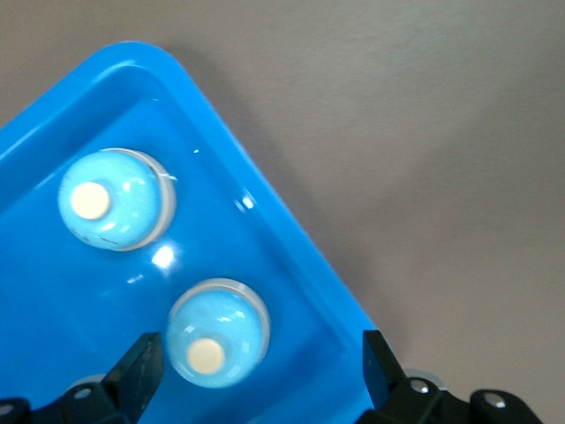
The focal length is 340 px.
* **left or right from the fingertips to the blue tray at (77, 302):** left
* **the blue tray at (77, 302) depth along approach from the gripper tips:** 6.8 cm
